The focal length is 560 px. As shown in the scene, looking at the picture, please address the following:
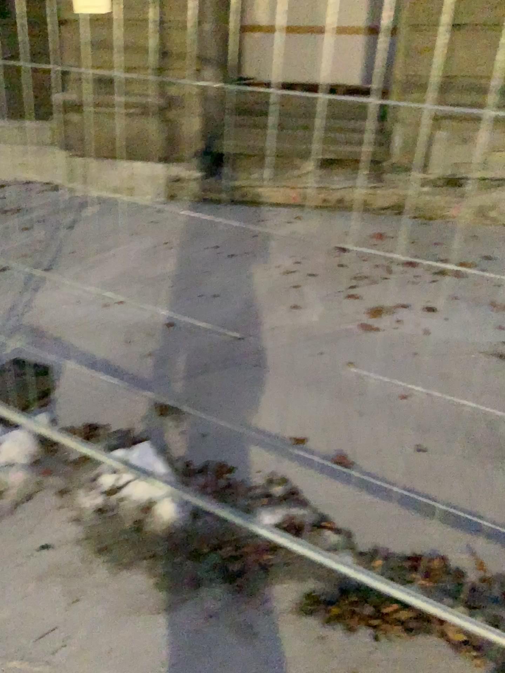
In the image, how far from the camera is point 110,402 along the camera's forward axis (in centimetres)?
266

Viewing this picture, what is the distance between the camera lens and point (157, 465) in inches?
85.7

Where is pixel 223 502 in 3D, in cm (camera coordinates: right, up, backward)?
(-10, -63, -201)

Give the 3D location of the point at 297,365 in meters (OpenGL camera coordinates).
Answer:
(0.25, -0.20, -3.09)

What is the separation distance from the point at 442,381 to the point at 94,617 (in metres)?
2.13

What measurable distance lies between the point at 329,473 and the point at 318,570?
0.51 metres

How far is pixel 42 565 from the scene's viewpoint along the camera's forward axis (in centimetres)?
175

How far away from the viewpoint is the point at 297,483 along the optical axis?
2.18m

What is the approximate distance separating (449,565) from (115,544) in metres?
1.11

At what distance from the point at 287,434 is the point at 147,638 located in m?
1.11

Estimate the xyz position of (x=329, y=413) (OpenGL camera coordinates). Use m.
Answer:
(0.37, -0.40, -2.68)

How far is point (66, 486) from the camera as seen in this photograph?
2076 mm

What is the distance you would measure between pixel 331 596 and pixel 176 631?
48 cm

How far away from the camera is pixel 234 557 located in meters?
1.82

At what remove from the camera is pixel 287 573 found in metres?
1.77

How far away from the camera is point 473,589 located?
1.76 m

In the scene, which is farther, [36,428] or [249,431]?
[249,431]

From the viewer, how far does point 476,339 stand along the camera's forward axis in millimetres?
3488

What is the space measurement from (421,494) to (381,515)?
226 millimetres
